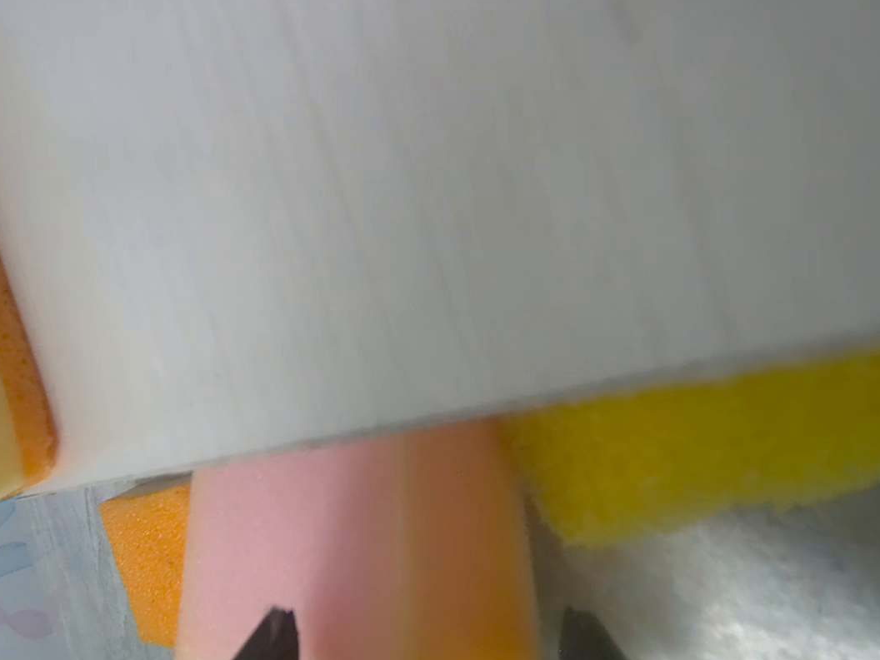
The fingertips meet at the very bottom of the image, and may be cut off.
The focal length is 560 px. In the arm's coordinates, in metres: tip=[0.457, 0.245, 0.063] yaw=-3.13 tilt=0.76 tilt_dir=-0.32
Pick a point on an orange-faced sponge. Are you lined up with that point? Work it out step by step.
Orange-faced sponge: at (372, 533)
Where the gripper would land if it went straight down: (421, 643)
Offset right in the picture ~ -0.008 m
Offset up in the picture ~ 0.018 m
Picture right, in the arm's axes = (cos(yaw), sin(yaw)) = (cos(-3.13), sin(-3.13)) = (-1.000, -0.012)
Picture up, in the arm's axes = (-sin(yaw), cos(yaw)) = (0.012, -1.000)
Move = offset right * picture right + offset up * picture up = -0.008 * (-1.000, -0.012) + 0.018 * (0.012, -1.000) = (0.008, -0.018) m
Goal = tip + move = (0.457, 0.245) + (0.008, -0.018) = (0.465, 0.227) m
Length of the move = sqrt(0.008**2 + (-0.018)**2) = 0.01970 m
Lined up (within 0.02 m)? 0.01970 < 0.02, so yes
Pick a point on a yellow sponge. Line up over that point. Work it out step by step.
Yellow sponge: at (639, 463)
Where the gripper would land if it went straight down: (421, 643)
Offset right in the picture ~ 0.024 m
Offset up in the picture ~ 0.030 m
Picture right, in the arm's axes = (cos(yaw), sin(yaw)) = (cos(-3.13), sin(-3.13)) = (-1.000, -0.012)
Picture up, in the arm's axes = (-sin(yaw), cos(yaw)) = (0.012, -1.000)
Move = offset right * picture right + offset up * picture up = 0.024 * (-1.000, -0.012) + 0.030 * (0.012, -1.000) = (-0.024, -0.030) m
Goal = tip + move = (0.457, 0.245) + (-0.024, -0.030) = (0.433, 0.215) m
Length of the move = sqrt((-0.024)**2 + (-0.030)**2) = 0.038 m
Lined up before moving (within 0.02 m)? 0.038 >= 0.02, so no
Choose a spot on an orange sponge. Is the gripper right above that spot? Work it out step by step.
Orange sponge: at (145, 522)
Where the gripper would land if it went straight down: (421, 643)
Offset right in the picture ~ -0.186 m
Offset up in the picture ~ -0.068 m (measured parallel to the ground, though from here the point appears above the landing spot)
Picture right, in the arm's axes = (cos(yaw), sin(yaw)) = (cos(-3.13), sin(-3.13)) = (-1.000, -0.012)
Picture up, in the arm's axes = (-sin(yaw), cos(yaw)) = (0.012, -1.000)
Move = offset right * picture right + offset up * picture up = -0.186 * (-1.000, -0.012) + (-0.068) * (0.012, -1.000) = (0.185, 0.070) m
Goal = tip + move = (0.457, 0.245) + (0.185, 0.070) = (0.642, 0.315) m
Length of the move = sqrt(0.185**2 + 0.070**2) = 0.198 m
Lined up (within 0.02 m)? 0.198 >= 0.02, so no
